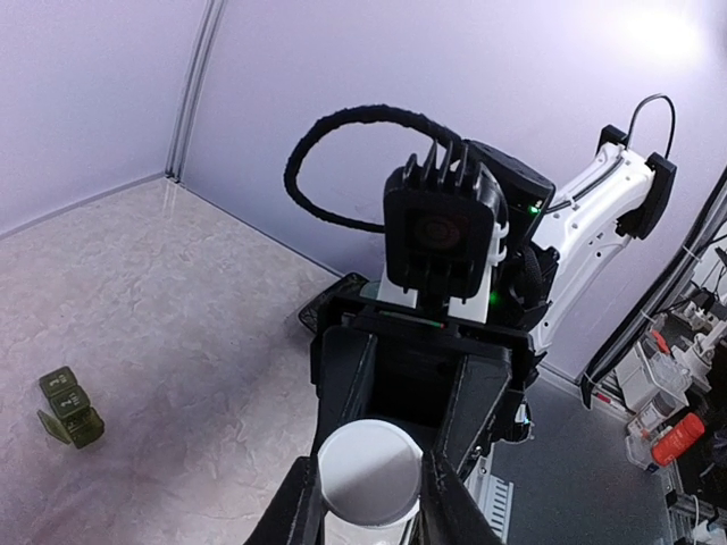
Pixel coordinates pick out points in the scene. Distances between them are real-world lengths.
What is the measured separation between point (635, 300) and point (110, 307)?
0.866 meters

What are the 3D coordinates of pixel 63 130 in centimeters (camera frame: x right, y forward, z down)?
(-50.8, 51.3, -24.1)

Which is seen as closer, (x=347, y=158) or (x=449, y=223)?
(x=449, y=223)

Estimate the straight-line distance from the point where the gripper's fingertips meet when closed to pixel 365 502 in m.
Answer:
0.009

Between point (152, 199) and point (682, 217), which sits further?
point (152, 199)

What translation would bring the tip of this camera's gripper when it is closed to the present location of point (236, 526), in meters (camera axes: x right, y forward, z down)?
(-0.123, 0.223, 0.191)

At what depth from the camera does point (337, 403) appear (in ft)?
0.448

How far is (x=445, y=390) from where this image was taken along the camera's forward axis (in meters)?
0.165

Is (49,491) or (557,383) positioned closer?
(49,491)

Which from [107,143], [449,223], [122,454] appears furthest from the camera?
[107,143]

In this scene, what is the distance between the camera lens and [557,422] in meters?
0.612

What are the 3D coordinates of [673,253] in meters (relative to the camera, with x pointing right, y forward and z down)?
(0.557, 0.576, -0.035)

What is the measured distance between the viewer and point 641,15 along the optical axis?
0.443 meters

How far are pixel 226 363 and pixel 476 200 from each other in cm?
44.2

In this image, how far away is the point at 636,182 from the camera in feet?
1.031

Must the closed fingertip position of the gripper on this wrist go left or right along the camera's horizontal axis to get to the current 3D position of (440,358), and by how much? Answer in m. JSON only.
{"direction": "right", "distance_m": 0.030}

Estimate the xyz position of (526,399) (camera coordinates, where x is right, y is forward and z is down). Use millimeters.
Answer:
(273, 619, 213)

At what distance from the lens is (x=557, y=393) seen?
68.3 centimetres

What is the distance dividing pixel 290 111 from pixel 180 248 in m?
0.331

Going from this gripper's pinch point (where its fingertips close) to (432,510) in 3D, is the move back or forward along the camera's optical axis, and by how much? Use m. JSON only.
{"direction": "back", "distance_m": 0.020}

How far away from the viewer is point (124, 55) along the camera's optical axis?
1.795 feet

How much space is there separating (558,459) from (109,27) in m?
1.016

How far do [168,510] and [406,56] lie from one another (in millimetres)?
714

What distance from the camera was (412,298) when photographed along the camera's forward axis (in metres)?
0.182

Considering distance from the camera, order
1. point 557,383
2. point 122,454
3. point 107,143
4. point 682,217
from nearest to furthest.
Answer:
point 122,454
point 682,217
point 107,143
point 557,383

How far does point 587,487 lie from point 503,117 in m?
0.617

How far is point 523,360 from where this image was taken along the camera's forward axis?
0.165 m
